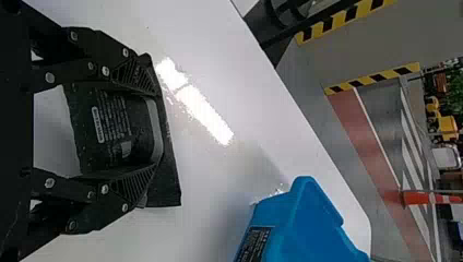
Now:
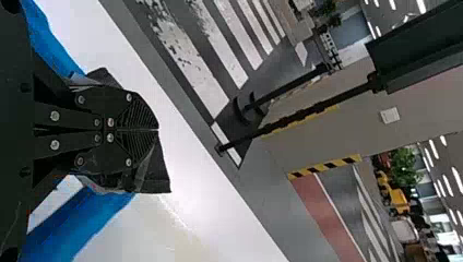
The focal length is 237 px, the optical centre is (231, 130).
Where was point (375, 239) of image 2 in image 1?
[411, 164]
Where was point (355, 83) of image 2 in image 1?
out of view
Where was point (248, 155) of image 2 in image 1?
[282, 64]
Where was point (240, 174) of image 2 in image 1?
hidden
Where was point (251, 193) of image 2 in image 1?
hidden
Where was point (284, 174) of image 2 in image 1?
[321, 89]
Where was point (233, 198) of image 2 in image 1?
[253, 48]
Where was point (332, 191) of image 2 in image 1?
[374, 116]
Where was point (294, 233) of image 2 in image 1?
[327, 149]
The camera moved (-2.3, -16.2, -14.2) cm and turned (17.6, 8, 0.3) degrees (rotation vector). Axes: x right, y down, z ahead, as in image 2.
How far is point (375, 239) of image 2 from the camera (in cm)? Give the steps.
Match in image 1: (411, 164)
Lens distortion: small
With the camera's turn undone = (411, 164) rotated by (-17.6, -8, -0.3) degrees = (377, 236)
Shift in y = 236 − 239 = -3 px, too small to triangulate
Estimated depth ≈ 552.7 cm
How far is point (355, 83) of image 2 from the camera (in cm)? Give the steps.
Match in image 1: out of view, so can't triangulate
Estimated depth ≈ 218.4 cm
